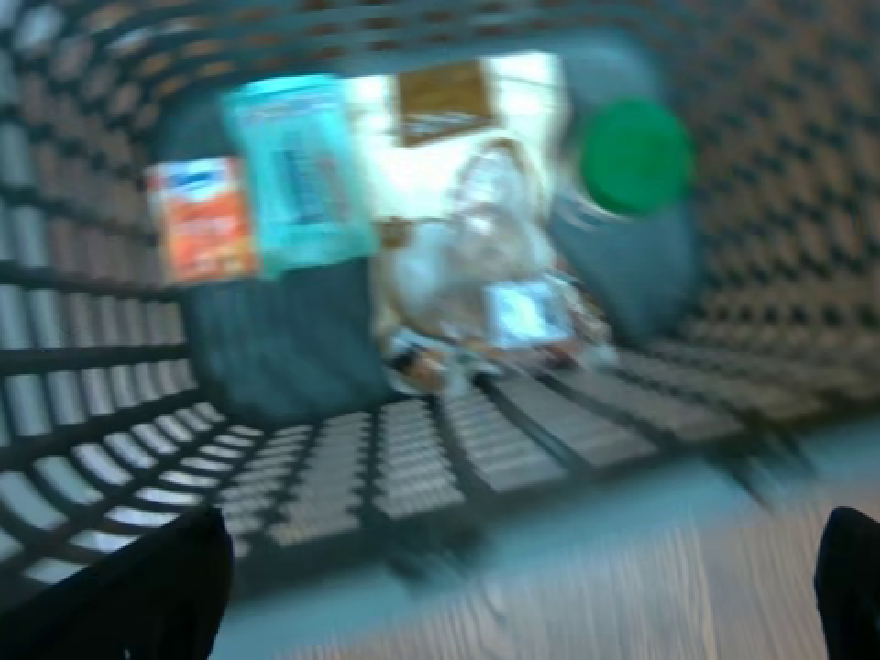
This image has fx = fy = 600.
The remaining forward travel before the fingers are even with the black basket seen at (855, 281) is 9 in.
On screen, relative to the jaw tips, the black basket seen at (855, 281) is higher.
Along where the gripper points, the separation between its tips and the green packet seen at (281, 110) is 13 in.
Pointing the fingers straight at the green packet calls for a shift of 5 in to the left and 1 in up.
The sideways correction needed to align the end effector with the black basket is 7 in to the right.
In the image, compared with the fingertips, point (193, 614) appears lower.
